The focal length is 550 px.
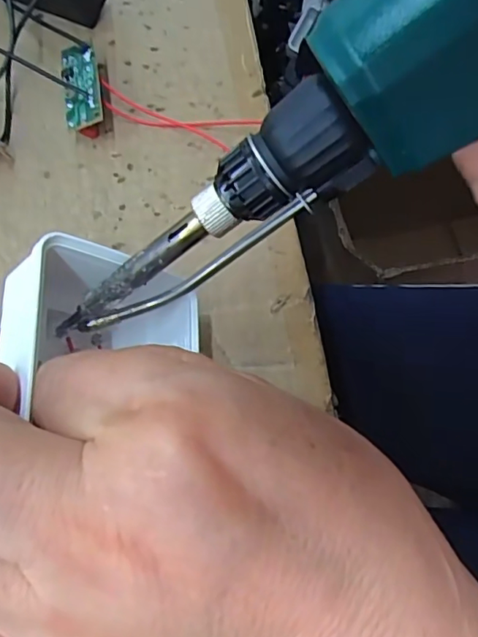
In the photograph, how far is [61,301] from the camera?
0.559 feet

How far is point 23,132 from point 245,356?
0.454 feet

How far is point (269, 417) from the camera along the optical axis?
0.104 metres

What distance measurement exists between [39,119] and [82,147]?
0.080 ft

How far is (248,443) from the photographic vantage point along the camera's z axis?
0.099 m

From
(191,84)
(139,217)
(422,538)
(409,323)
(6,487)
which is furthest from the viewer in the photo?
(409,323)

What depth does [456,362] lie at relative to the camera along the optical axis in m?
0.366

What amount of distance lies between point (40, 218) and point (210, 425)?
0.503ft

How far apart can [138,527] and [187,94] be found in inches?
7.93

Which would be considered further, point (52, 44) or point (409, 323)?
point (409, 323)

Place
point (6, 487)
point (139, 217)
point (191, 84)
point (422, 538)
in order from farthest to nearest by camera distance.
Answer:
point (191, 84) → point (139, 217) → point (422, 538) → point (6, 487)

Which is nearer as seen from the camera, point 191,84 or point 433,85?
point 433,85

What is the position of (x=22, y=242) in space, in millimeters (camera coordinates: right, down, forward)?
(-82, -29, 214)

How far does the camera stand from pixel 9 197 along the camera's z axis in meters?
0.223

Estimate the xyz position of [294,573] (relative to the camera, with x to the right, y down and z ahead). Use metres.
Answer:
(0.010, 0.047, 0.100)

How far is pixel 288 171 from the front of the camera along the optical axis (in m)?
0.133

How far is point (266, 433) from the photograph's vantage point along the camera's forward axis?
10.2 centimetres

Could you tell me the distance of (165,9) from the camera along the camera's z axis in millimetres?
265

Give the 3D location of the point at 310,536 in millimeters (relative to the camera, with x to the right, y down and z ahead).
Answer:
(14, 41, 102)

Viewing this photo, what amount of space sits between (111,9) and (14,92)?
6.6 cm

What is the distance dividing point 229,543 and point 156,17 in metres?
0.251

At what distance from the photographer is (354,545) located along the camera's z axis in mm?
106
